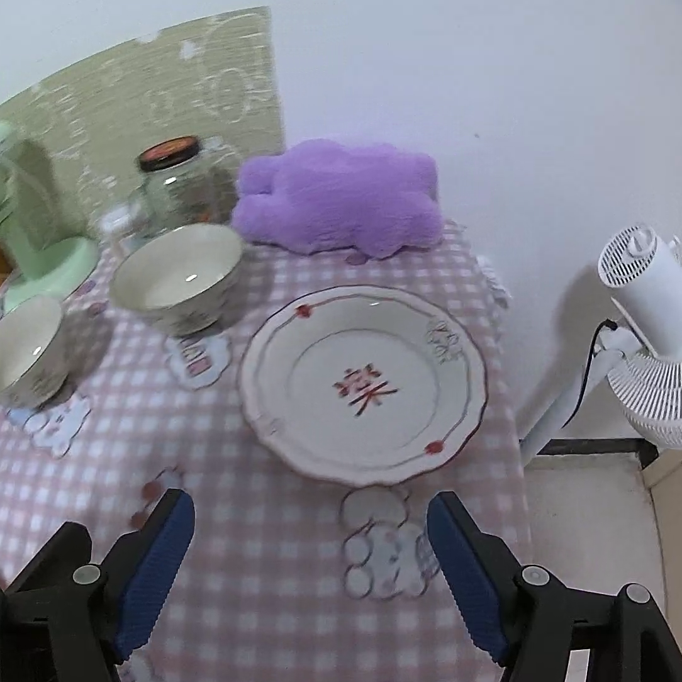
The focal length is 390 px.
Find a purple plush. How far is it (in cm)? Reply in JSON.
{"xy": [321, 195], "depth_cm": 35.5}
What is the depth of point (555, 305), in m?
0.537
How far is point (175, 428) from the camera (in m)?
0.296
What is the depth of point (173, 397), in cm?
31.3
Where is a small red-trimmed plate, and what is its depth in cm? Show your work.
Pixel: (363, 386)
Endpoints: (241, 393), (486, 378)
Apparent size = √((486 − 241)² + (393 − 378)²) = 245 px
Actual size ≈ 17.4 cm
Distance = focal length × actual size ÷ apparent size = 390 × 17.4 ÷ 245 = 27.7 cm
